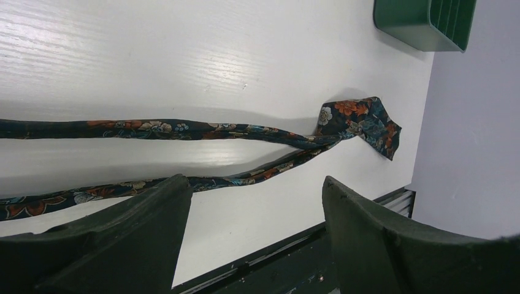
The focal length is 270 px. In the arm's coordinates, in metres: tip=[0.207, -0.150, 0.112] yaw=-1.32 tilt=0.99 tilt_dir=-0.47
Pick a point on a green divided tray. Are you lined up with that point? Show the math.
Green divided tray: at (428, 22)
Going straight down, the gripper lands at: (170, 151)
Offset right in the picture ≈ 0.356 m
Offset up in the picture ≈ 0.146 m
Picture right, in the arm's axes = (cos(yaw), sin(yaw)) = (cos(-1.32), sin(-1.32)) = (0.248, -0.969)
Picture up, in the arm's axes = (-sin(yaw), cos(yaw)) = (0.969, 0.248)
Move = offset right × picture right + offset up × picture up = 0.356 × (0.248, -0.969) + 0.146 × (0.969, 0.248) = (0.230, -0.309) m
Goal = tip + move = (0.207, -0.150) + (0.230, -0.309) = (0.437, -0.459) m
Distance to move = √(0.230² + (-0.309)²) = 0.385 m
Lined up (within 0.02 m)? 0.385 ≥ 0.02, so no
